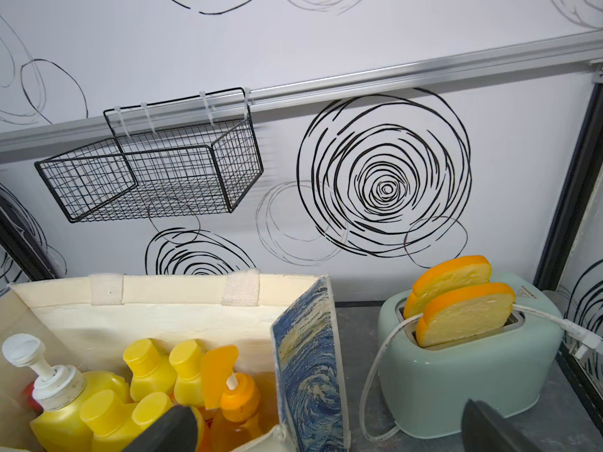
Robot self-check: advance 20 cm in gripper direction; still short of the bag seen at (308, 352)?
No

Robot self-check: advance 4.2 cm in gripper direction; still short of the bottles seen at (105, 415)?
Yes

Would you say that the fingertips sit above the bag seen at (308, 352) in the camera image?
No

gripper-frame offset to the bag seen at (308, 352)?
Left: 2.1 cm; down: 11.2 cm; forward: 14.1 cm

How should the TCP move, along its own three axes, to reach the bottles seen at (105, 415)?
Left: 19.5 cm; down: 14.0 cm; forward: 9.9 cm

